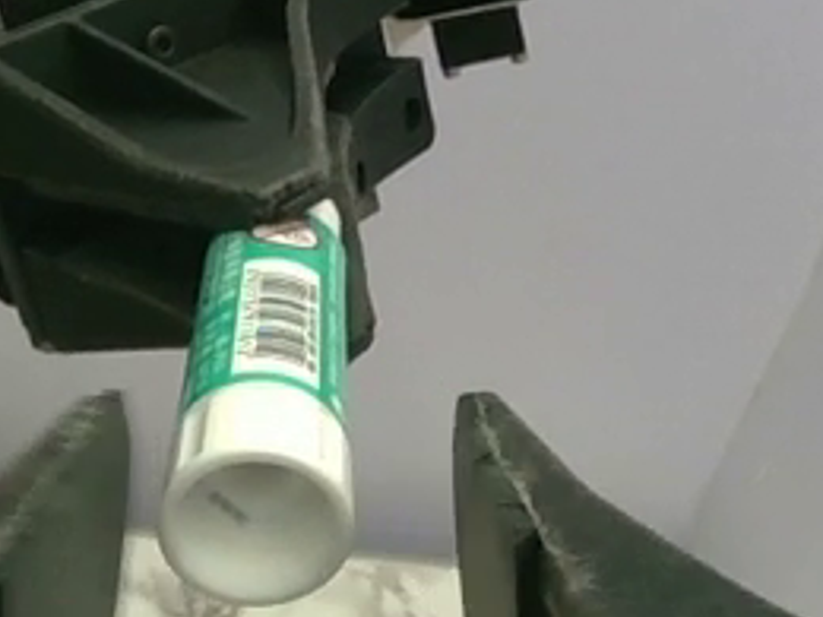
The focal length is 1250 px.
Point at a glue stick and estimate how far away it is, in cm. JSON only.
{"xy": [254, 511], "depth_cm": 12.6}
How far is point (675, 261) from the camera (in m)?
0.83
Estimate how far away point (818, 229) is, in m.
0.84
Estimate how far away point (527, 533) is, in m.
0.10
